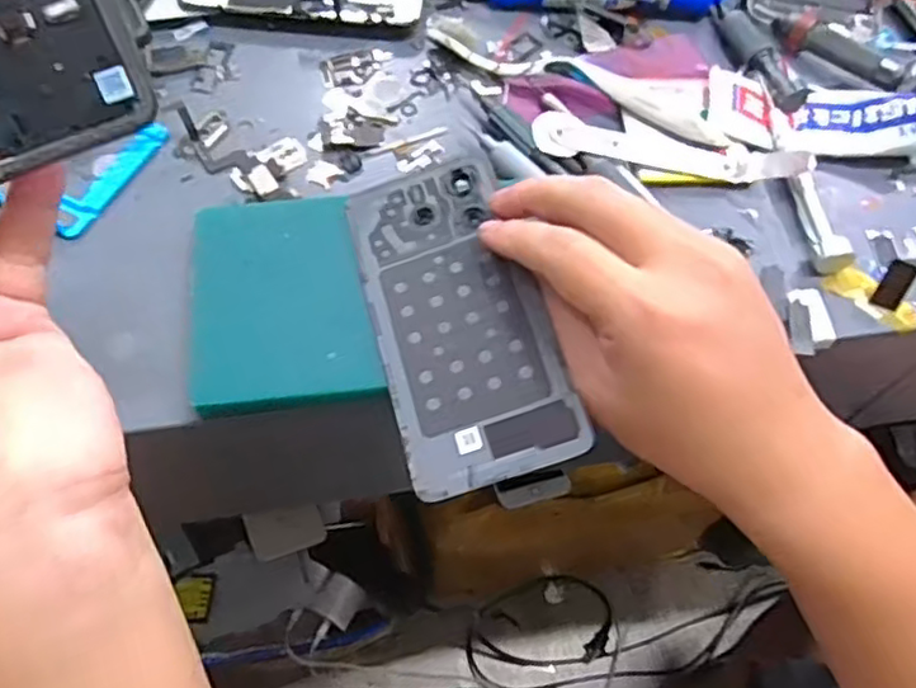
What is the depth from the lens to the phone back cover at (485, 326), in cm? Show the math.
Opposite edges: (398, 179), (512, 479)
Physical size across the line of sight ≈ 14.2 cm
Apparent size = sqrt((512 - 398)^2 + (479 - 179)^2) = 321 px
Focal length ≈ 770 px
Distance = focal length * physical size / apparent size = 770 * 14.2 / 321 = 34.1 cm
